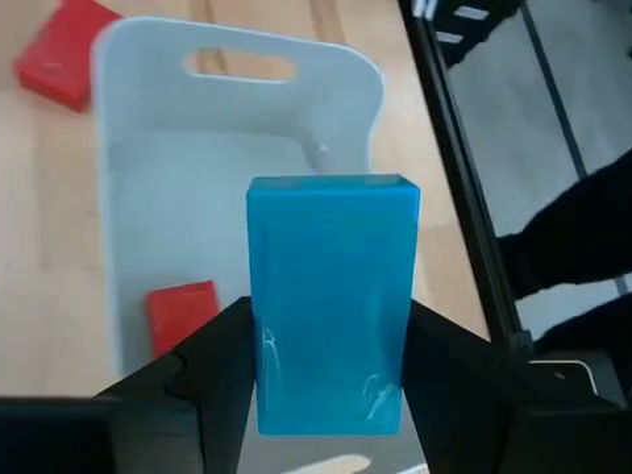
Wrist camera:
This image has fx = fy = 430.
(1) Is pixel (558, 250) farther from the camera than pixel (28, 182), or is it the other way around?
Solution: pixel (558, 250)
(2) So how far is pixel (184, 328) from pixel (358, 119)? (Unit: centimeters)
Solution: 14.8 centimeters
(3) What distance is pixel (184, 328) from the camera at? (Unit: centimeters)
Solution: 21.1 centimeters
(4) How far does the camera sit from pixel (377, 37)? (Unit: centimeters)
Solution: 36.2 centimeters
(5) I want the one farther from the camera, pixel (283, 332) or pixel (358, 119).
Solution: pixel (358, 119)
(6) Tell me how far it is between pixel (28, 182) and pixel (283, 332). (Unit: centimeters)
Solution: 19.3 centimeters
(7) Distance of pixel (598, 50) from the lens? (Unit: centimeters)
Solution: 235.3 centimeters
